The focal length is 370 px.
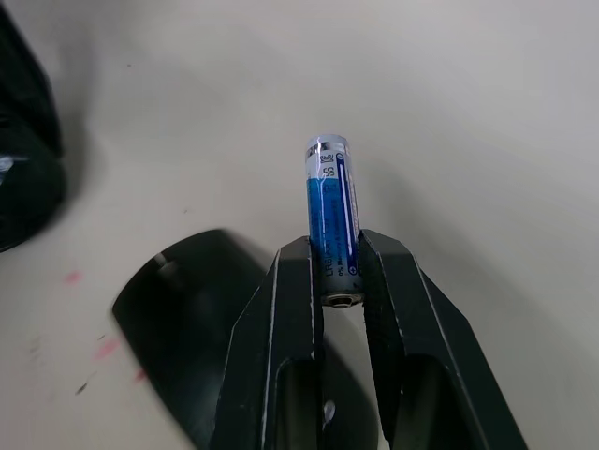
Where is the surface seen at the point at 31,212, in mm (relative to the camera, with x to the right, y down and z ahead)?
(-115, -4, 153)

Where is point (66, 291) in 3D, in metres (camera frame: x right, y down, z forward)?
(-0.098, 0.029, 0.150)

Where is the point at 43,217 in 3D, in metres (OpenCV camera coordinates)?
(-0.113, -0.001, 0.158)

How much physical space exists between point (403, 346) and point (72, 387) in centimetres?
13.4

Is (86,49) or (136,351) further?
(86,49)

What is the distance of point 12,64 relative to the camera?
156mm

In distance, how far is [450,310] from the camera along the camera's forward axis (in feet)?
0.216

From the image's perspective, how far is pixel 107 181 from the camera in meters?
0.172

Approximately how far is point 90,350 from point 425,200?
15.5 cm

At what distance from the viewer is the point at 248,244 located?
158mm

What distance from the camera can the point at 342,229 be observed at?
0.096 meters

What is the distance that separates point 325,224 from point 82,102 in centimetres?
16.8

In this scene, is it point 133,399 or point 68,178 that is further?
point 68,178

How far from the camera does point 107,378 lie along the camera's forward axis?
136 millimetres

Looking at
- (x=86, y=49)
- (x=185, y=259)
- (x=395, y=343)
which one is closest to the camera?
(x=395, y=343)

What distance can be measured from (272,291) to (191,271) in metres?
0.081

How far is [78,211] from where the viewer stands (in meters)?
0.165

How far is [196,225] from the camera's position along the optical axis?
16.1 cm

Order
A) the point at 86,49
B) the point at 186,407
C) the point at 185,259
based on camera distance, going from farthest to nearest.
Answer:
the point at 86,49
the point at 185,259
the point at 186,407

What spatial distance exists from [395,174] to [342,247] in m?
0.093

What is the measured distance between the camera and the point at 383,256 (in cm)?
8.0
